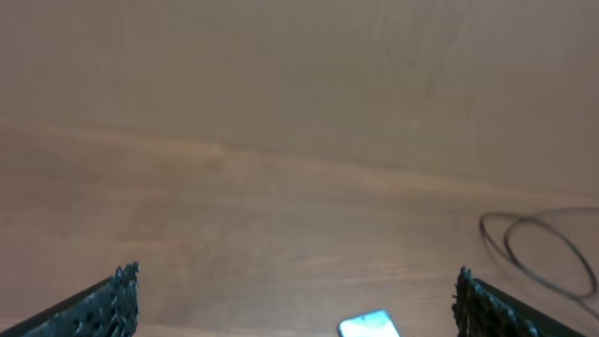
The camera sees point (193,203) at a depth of 55 cm.
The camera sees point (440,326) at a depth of 46 cm.
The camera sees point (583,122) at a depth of 68 cm.
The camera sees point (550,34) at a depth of 58 cm.
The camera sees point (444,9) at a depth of 55 cm.
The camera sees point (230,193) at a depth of 58 cm.
